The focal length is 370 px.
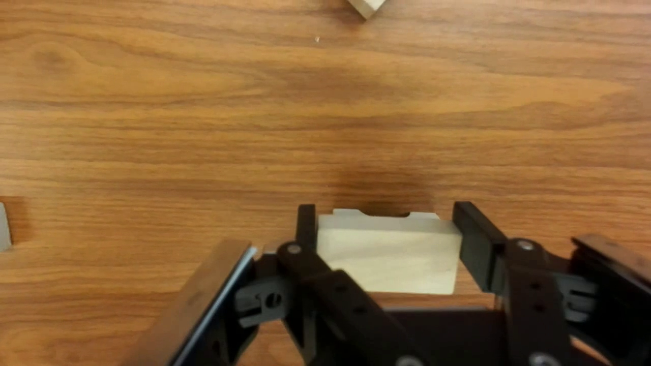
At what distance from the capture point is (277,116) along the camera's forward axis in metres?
0.214

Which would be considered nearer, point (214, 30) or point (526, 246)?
point (526, 246)

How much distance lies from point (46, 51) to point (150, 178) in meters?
0.087

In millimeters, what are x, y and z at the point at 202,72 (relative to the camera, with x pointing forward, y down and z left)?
(208, -62, 69)

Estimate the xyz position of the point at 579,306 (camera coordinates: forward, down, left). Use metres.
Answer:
(0.116, 0.038, -0.078)

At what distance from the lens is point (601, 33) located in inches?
7.92

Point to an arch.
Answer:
[348,211]

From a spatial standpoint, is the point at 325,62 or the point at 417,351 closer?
the point at 417,351

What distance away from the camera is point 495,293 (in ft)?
0.426

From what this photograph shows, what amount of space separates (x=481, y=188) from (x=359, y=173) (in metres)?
0.075

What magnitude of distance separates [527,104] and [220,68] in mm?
174

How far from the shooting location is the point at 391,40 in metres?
0.203

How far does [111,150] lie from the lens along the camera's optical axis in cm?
22.0

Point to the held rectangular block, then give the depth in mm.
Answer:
(401,260), 163 mm

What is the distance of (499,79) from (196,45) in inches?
6.64

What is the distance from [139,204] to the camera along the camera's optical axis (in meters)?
0.230

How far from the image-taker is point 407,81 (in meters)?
0.209

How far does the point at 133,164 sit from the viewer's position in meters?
0.223

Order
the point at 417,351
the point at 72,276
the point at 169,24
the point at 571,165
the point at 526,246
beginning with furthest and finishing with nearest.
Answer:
the point at 72,276 → the point at 571,165 → the point at 169,24 → the point at 526,246 → the point at 417,351
